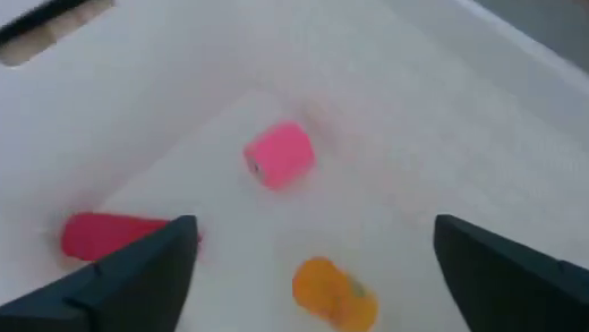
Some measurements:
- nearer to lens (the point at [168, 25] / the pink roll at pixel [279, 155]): the point at [168, 25]
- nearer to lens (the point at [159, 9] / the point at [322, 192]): the point at [159, 9]
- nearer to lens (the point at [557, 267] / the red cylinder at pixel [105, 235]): the point at [557, 267]
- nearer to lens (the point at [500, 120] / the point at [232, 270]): the point at [500, 120]
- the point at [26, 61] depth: 228 mm
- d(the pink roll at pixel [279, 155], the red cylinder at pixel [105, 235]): 173 mm
